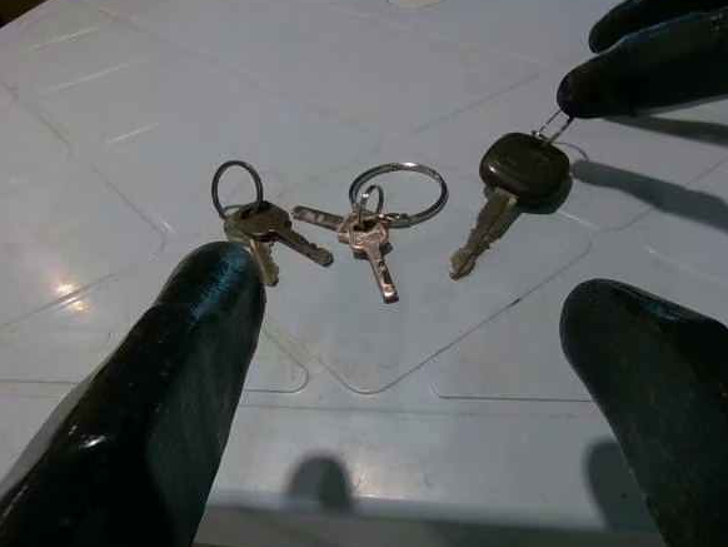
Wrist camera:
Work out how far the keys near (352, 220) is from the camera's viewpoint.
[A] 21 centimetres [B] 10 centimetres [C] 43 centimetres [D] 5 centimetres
[A] 21 centimetres
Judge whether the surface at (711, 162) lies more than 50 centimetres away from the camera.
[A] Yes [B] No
[B] No
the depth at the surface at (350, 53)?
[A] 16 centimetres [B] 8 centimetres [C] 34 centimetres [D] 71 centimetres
[C] 34 centimetres
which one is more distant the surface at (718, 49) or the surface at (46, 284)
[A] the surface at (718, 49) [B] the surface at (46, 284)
[B] the surface at (46, 284)
